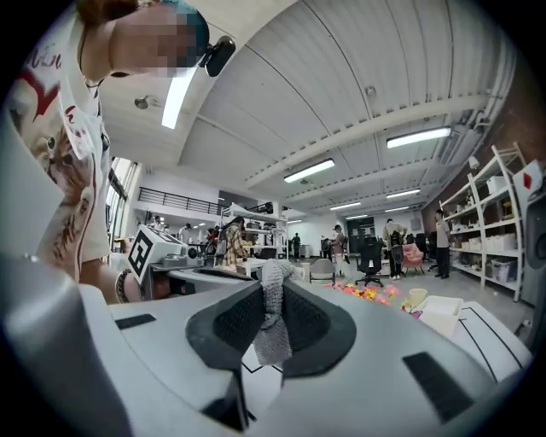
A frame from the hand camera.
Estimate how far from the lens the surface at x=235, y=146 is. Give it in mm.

2341

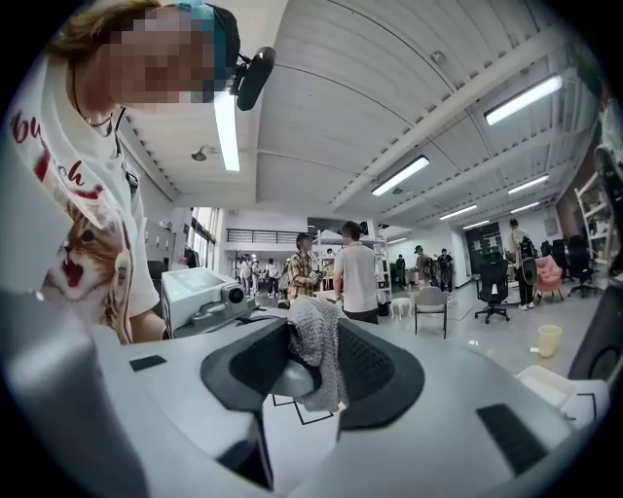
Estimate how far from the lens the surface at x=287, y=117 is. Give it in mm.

1443

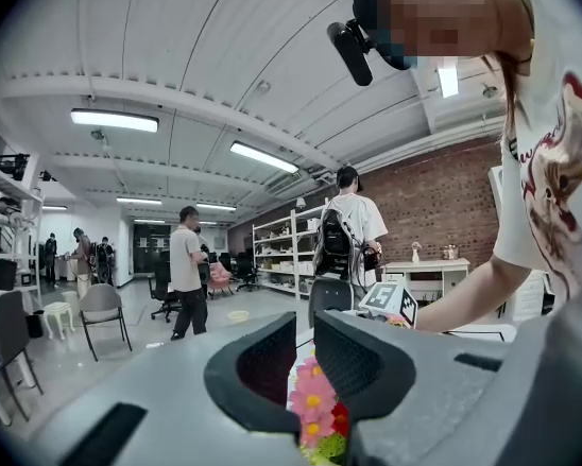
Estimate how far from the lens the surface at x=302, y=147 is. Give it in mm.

2568

